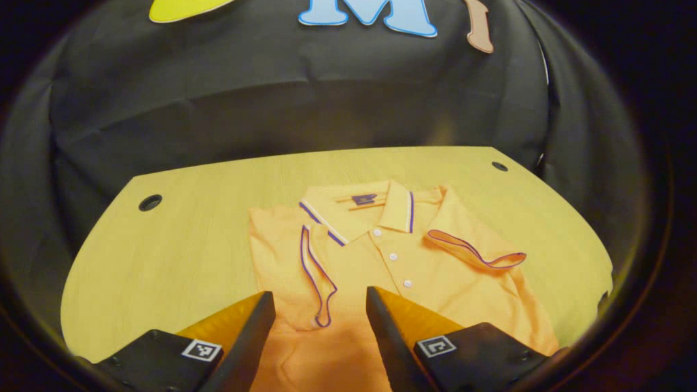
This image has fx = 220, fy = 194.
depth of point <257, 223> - 28.2 cm
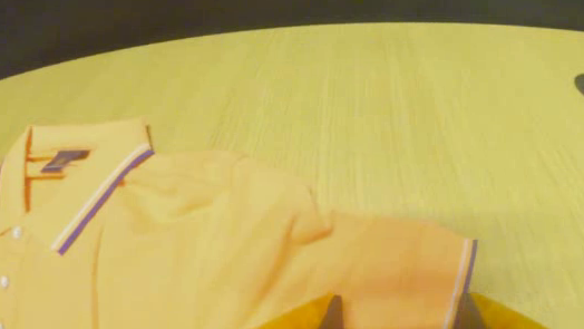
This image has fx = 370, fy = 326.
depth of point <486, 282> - 13.7 cm
